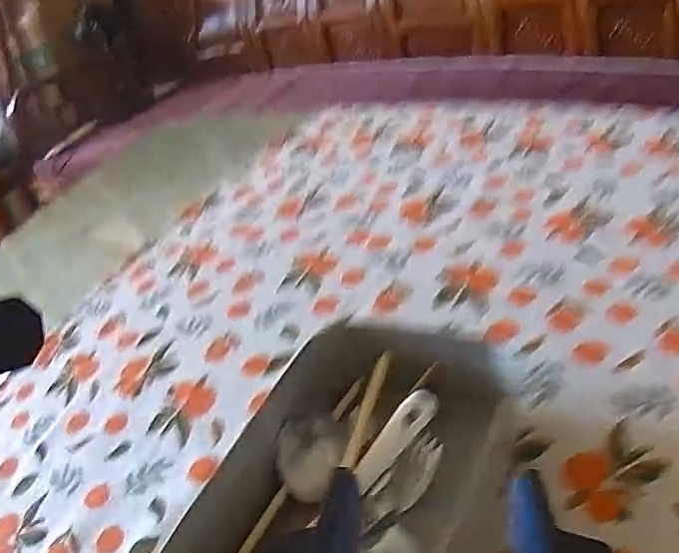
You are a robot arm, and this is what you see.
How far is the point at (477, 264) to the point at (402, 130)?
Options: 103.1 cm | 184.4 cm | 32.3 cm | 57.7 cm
32.3 cm

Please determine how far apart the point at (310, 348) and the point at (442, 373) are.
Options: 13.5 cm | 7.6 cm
7.6 cm

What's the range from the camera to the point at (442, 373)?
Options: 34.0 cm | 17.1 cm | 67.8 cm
34.0 cm

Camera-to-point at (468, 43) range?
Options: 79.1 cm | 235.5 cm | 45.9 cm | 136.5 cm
136.5 cm

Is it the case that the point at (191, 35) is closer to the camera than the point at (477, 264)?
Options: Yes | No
No

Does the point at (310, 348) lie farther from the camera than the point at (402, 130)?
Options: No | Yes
No

